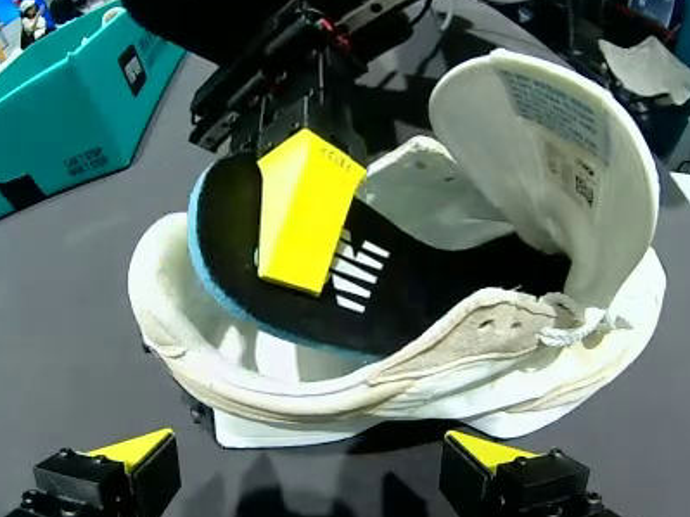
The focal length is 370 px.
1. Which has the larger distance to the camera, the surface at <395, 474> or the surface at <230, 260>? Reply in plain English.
My answer is the surface at <395, 474>.
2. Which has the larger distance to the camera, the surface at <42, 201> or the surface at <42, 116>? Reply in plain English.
My answer is the surface at <42, 201>.
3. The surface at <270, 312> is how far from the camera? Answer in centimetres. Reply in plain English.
The depth is 9.1 cm.
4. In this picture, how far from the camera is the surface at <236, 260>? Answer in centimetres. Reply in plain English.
The depth is 8.8 cm.
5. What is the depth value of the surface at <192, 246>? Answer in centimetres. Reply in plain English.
8.3 cm from the camera.
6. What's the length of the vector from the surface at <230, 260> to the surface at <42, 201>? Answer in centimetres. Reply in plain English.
~40.5 cm
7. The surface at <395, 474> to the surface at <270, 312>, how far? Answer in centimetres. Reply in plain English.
Close to 12.8 cm.
